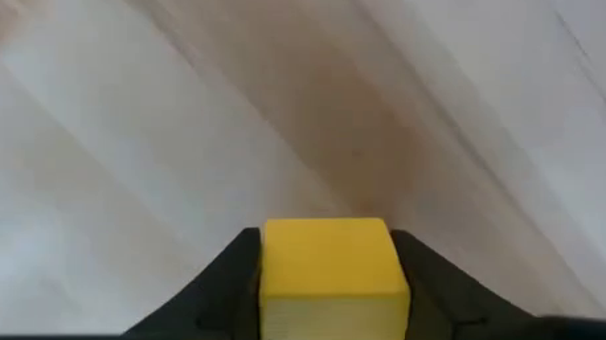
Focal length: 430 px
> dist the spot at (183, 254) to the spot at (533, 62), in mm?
About 107 mm
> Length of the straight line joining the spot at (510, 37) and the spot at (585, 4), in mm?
About 17 mm
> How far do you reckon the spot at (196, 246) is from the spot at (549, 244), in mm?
About 100 mm
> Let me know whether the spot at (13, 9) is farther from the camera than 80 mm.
Yes
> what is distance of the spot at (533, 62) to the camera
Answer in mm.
About 106 mm
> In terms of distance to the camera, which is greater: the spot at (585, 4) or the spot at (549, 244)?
The spot at (549, 244)
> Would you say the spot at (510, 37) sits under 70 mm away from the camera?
No
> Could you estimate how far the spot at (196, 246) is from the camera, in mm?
About 126 mm
